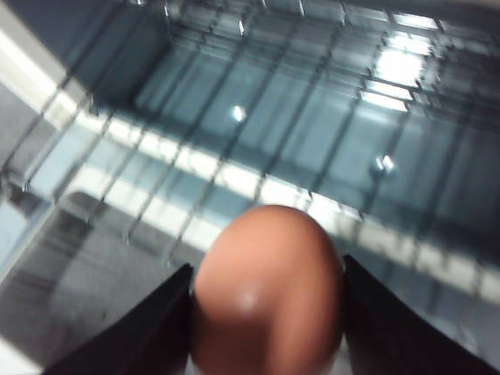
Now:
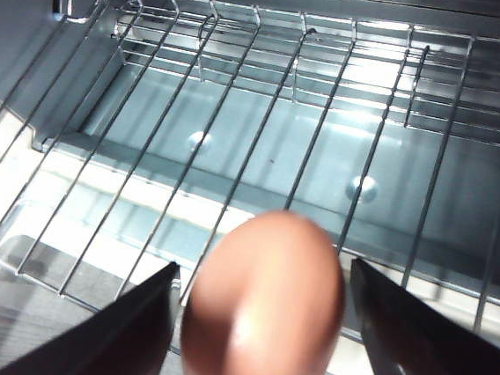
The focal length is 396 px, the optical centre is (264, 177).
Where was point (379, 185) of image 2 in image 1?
[399, 168]
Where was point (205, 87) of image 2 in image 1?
[242, 69]
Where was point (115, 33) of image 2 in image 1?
[166, 15]
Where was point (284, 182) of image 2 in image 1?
[313, 160]
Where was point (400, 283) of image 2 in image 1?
[411, 254]
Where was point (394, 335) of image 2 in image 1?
on the gripper
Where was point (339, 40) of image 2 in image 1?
[372, 34]
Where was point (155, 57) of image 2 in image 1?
[199, 39]
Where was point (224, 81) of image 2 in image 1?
[263, 66]
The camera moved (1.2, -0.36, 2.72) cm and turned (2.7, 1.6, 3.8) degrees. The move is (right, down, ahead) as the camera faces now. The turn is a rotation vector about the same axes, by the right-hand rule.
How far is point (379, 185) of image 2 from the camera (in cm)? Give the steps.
Same point in image 1: (399, 168)
Lens distortion: small
With the camera's turn undone = (399, 168) rotated by (-2.7, -1.6, -3.8) degrees = (386, 178)
Shift in x = 386 - 379 = 7 px, too small to triangulate
Depth by eye ≈ 21.1 cm
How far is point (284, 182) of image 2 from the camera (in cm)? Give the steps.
Same point in image 1: (313, 160)
Lens distortion: small
With the camera's turn undone = (313, 160) rotated by (-2.7, -1.6, -3.8) degrees = (301, 176)
Shift in x = 301 - 284 = 17 px
Pixels from centre = 301 - 264 = 37 px
Depth = (focal length × move right - pixels from centre × move ahead) / shift = (396 × 1.2 - 37 × 2.72) / 17 = (475.2 - 100.64) / 17 = 374.56 / 17 = 22.0 cm
